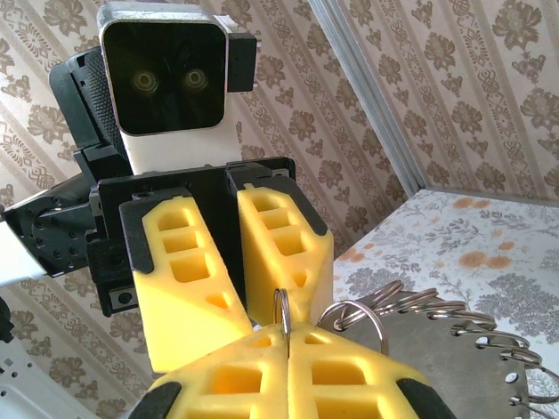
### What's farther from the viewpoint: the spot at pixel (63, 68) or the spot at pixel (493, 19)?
spot at pixel (493, 19)

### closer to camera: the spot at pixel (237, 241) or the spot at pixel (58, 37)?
spot at pixel (237, 241)

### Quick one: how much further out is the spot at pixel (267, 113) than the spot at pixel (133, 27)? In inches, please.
25.8

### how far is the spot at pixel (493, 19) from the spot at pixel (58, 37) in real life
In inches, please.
28.3

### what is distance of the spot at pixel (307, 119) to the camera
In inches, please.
31.4

